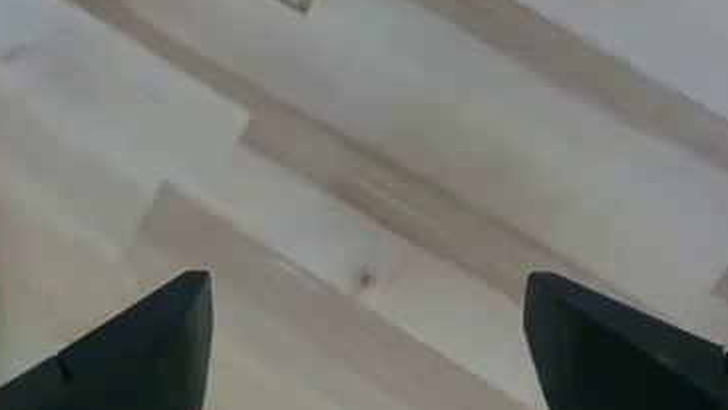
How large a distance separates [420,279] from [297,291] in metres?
0.05

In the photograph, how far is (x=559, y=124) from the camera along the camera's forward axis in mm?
246

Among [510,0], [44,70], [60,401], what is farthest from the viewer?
[44,70]

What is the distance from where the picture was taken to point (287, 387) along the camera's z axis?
0.900ft

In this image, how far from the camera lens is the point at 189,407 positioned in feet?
0.30

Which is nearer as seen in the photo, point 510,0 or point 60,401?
point 60,401

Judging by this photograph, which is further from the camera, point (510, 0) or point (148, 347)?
point (510, 0)

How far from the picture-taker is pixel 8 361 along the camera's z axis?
290 millimetres

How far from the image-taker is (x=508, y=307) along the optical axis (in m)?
0.26

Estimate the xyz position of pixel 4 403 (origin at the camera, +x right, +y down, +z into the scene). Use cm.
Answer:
(-3.5, 1.9, 6.1)

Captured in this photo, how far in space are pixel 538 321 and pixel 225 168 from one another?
0.601 ft

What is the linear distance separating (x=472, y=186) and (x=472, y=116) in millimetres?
27

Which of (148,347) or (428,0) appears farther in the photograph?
(428,0)

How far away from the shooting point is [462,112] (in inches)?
9.84

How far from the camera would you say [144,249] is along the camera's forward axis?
0.27 m

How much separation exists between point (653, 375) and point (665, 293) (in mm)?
192

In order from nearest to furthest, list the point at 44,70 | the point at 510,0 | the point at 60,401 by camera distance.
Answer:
the point at 60,401 < the point at 510,0 < the point at 44,70

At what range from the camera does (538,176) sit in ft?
0.82

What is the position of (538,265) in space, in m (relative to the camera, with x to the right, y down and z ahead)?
(0.067, 0.023, 0.255)

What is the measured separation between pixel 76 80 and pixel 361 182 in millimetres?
129

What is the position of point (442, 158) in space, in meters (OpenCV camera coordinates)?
(0.030, -0.018, 0.253)

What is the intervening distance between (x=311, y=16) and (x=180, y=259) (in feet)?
0.38

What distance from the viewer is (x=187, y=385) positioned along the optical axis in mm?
89
